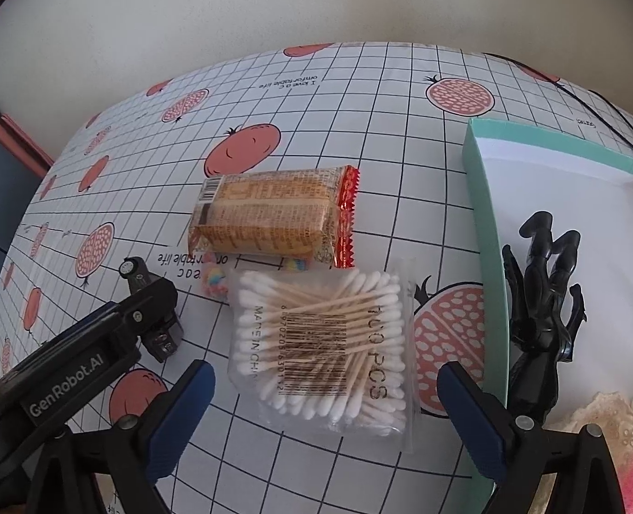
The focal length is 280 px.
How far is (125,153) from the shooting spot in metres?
0.301

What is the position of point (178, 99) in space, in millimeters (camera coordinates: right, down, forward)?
(-199, -231, 329)

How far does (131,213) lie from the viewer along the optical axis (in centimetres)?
23.0

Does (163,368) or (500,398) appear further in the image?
(163,368)

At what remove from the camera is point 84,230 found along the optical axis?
0.252 meters

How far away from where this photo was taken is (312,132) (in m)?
0.211

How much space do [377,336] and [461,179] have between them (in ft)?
0.391

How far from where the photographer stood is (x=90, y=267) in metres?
0.218

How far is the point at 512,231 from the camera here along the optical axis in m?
0.135

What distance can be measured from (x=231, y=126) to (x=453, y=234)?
0.218 metres

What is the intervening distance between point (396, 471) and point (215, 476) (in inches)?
3.87

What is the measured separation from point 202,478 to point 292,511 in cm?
5.6

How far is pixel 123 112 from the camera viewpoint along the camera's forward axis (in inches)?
15.81

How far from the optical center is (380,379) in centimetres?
10.3

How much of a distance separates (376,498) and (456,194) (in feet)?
0.574

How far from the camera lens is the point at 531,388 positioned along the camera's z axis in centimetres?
8.0

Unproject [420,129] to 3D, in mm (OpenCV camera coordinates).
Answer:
(77, -98, 189)

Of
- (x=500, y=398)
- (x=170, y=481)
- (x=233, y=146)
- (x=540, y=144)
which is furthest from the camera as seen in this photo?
(x=233, y=146)

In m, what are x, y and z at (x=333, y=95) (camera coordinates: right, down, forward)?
(0.014, -0.149, 0.231)

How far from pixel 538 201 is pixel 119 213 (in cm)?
35.6

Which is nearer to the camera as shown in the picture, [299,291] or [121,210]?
[299,291]

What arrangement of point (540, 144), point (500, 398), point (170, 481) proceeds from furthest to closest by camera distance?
point (540, 144)
point (170, 481)
point (500, 398)
